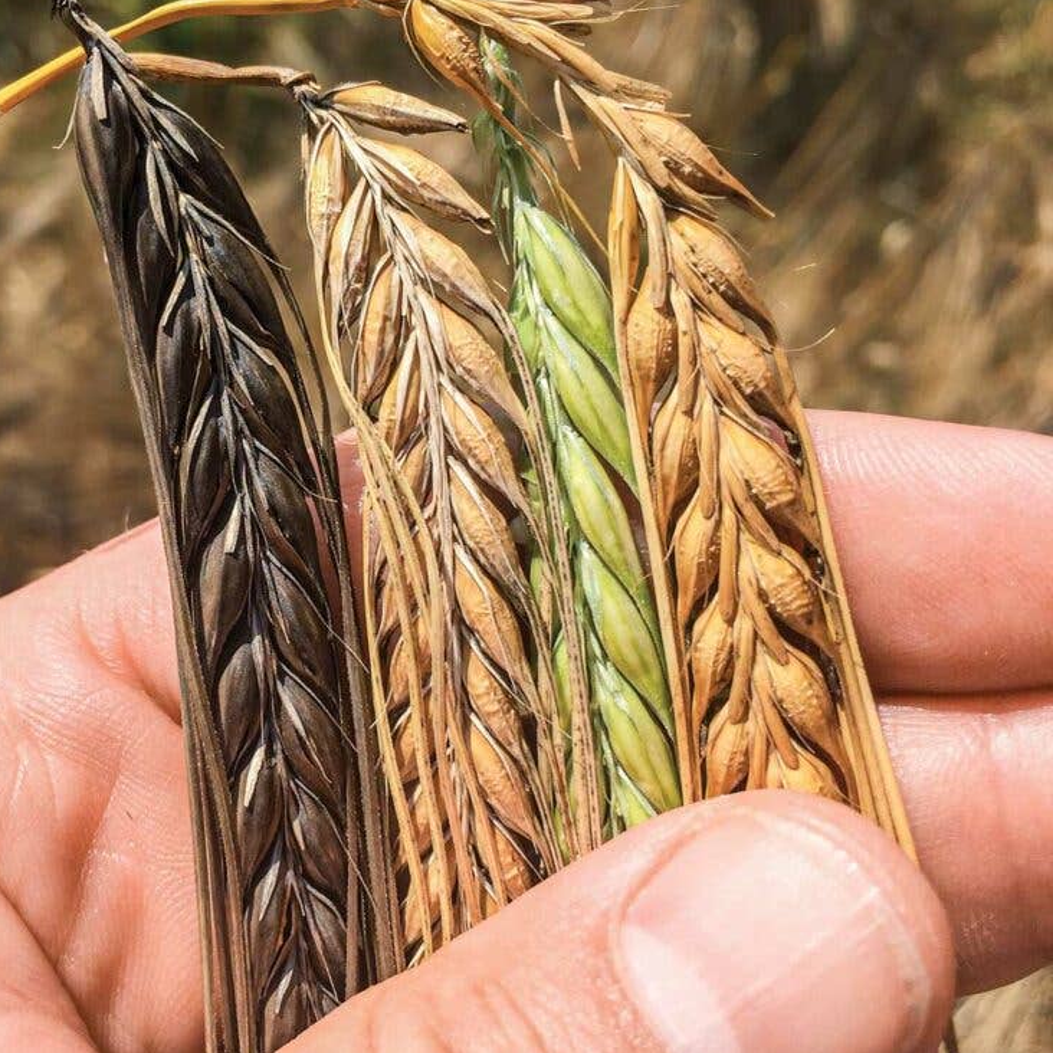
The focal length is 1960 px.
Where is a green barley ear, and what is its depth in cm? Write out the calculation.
Position in the image: (587, 475)
Edges: (499, 45), (646, 817)
Size in the image = √((646 − 499)² + (817 − 45)²) = 786 px
True size ≈ 5.6 cm
Depth = focal length × true size ÷ size in the image = 1960 × 5.6 ÷ 786 = 14.0 cm
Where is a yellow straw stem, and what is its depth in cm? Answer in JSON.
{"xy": [190, 12], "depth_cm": 13.4}
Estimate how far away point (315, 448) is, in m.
0.14
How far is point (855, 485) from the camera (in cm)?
16.8
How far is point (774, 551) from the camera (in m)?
0.14
